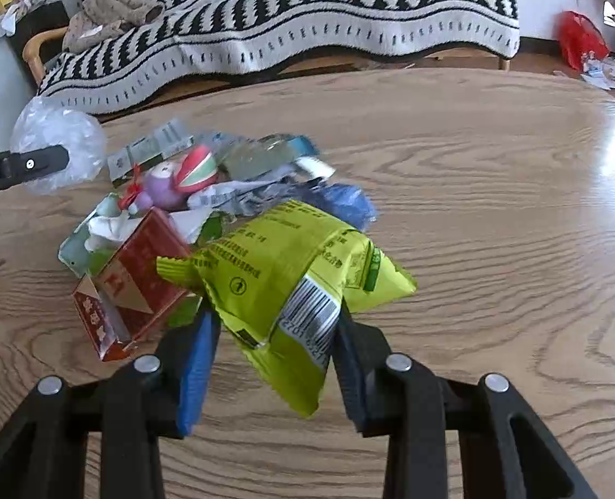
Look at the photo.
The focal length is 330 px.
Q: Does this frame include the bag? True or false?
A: true
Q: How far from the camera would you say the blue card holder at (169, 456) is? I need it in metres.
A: blue card holder not found
